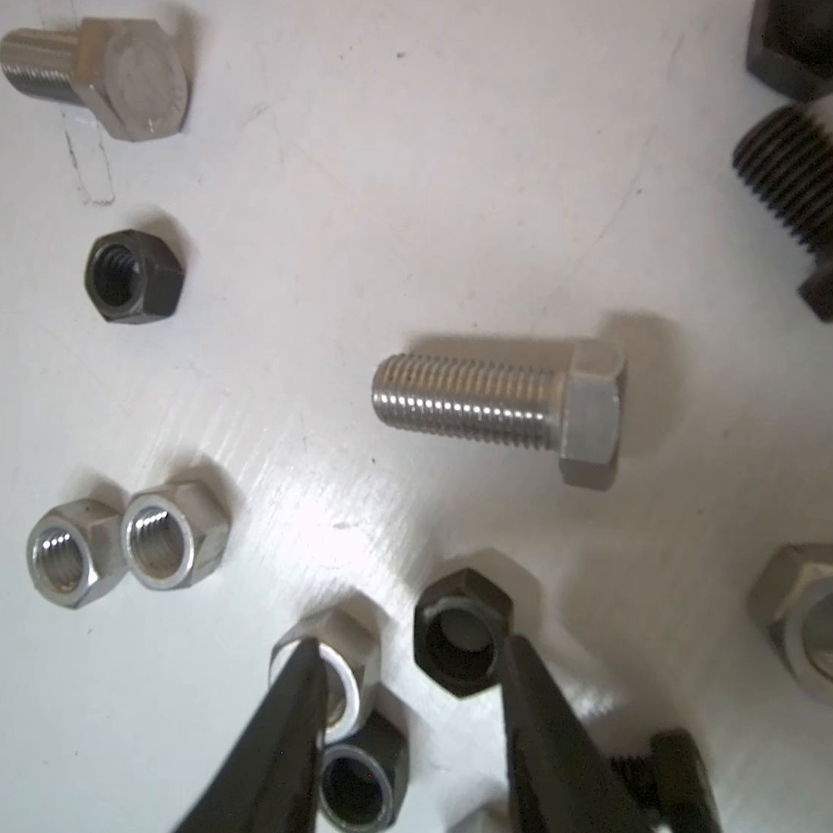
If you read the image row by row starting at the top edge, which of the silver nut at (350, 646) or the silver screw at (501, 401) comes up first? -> the silver screw
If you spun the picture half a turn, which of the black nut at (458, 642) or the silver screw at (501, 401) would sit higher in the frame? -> the black nut
